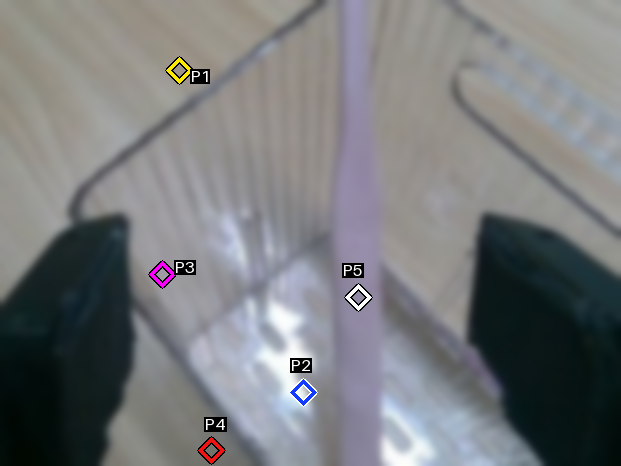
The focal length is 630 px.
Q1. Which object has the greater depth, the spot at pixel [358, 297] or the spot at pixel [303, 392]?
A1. spot at pixel [303, 392]

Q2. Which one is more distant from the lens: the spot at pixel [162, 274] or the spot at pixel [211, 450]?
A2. spot at pixel [211, 450]

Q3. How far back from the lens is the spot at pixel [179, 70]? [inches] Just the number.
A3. 11

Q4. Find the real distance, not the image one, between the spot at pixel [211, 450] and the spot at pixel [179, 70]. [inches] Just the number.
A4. 6

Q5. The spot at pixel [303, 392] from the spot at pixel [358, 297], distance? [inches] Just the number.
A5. 3

